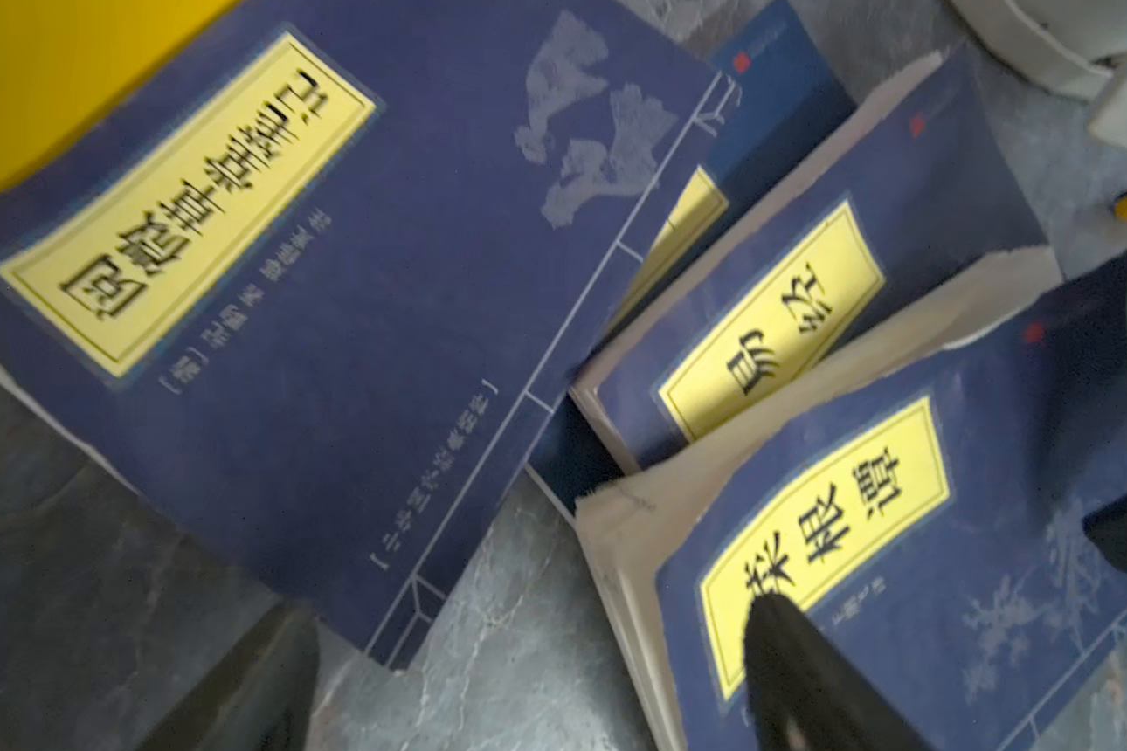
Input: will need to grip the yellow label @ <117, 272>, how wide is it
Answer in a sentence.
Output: The estimated width of the yellow label @ <117, 272> is 3 centimetres.
